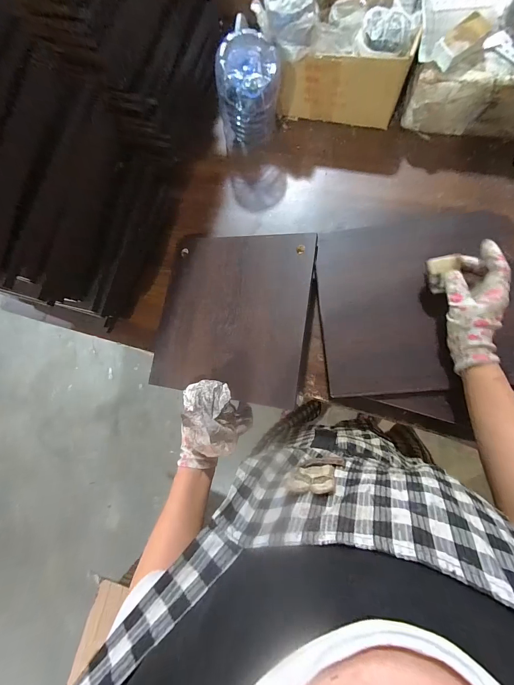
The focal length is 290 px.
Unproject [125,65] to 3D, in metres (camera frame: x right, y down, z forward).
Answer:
(-0.192, -0.406, 0.419)

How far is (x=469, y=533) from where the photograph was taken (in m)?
0.20

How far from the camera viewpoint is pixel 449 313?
0.39 metres

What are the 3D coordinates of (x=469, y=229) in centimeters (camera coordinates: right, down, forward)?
(33.5, -17.9, 45.1)

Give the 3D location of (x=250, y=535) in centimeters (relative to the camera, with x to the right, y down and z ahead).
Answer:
(-0.5, 15.4, 22.8)

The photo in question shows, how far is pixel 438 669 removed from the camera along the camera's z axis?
13.4 cm

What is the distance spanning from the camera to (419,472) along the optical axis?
0.867ft

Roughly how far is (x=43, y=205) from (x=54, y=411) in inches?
54.25

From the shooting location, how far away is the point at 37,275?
375mm

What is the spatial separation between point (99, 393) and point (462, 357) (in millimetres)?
1489

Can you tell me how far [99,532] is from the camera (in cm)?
134.2

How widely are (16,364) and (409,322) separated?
1839mm

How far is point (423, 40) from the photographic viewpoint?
17.04 inches

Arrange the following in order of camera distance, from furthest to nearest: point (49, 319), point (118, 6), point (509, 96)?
point (49, 319) > point (509, 96) > point (118, 6)

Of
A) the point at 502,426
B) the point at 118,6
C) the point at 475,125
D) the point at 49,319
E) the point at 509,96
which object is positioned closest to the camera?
the point at 502,426

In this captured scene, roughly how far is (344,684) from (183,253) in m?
0.56

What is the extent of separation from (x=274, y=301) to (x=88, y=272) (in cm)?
29.6

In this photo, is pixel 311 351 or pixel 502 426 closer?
pixel 502 426

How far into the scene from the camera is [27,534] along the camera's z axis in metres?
1.45

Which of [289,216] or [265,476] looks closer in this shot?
[265,476]

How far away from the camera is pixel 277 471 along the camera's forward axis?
30.4 centimetres

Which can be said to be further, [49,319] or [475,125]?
[49,319]

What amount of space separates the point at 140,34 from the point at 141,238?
0.28m
